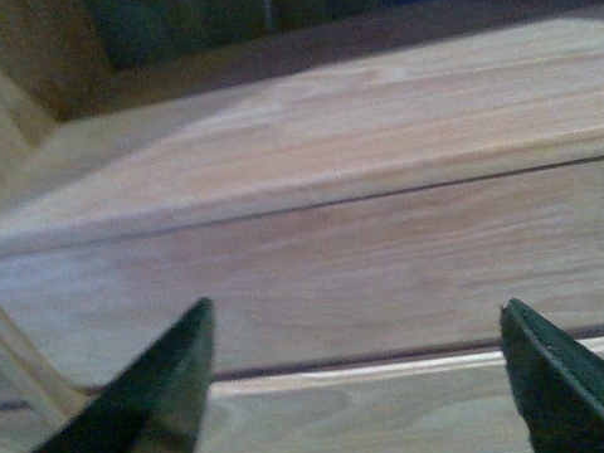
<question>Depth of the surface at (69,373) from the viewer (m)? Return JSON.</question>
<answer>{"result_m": 0.387}</answer>
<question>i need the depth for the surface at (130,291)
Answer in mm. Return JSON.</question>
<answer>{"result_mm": 326}</answer>
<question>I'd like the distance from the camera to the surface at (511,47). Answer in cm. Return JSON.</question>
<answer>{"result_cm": 36.8}</answer>
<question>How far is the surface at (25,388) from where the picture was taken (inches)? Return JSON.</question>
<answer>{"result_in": 15.7}</answer>
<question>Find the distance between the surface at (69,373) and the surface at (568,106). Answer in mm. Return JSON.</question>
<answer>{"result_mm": 388}</answer>
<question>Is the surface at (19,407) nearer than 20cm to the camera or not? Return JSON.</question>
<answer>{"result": false}</answer>
